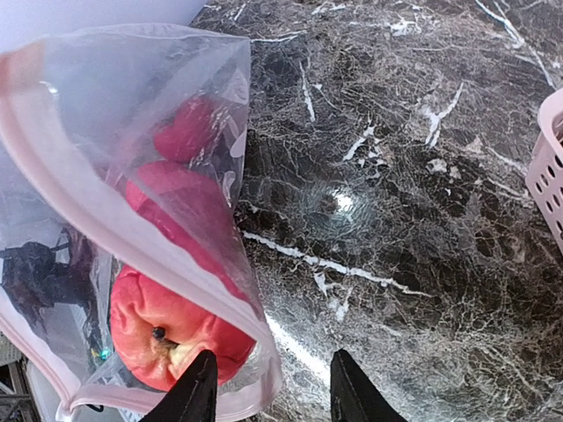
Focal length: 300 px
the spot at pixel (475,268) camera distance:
17.6 cm
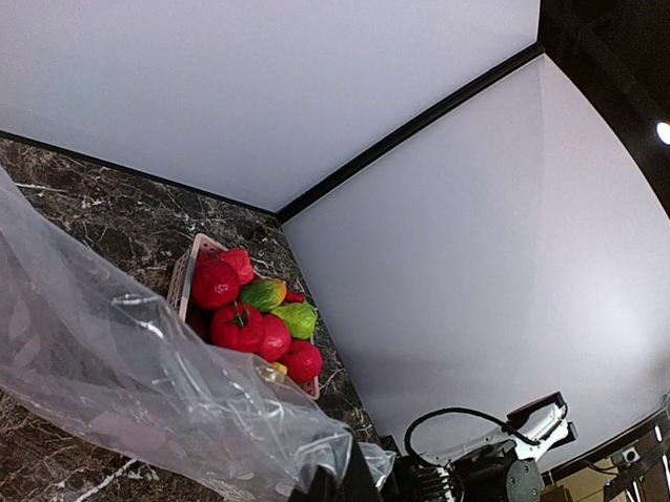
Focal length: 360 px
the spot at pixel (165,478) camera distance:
35.6 cm
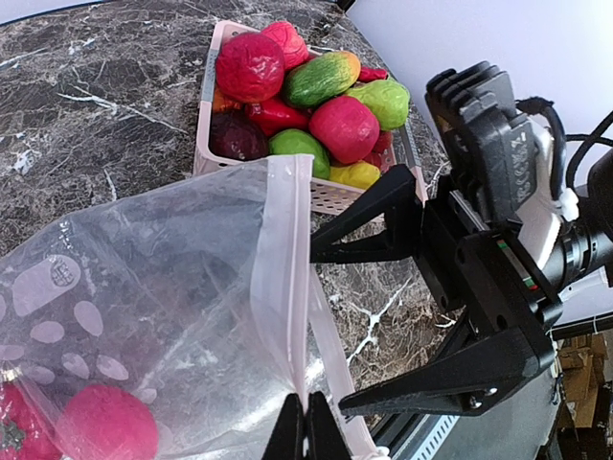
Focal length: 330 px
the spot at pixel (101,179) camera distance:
29.0 cm
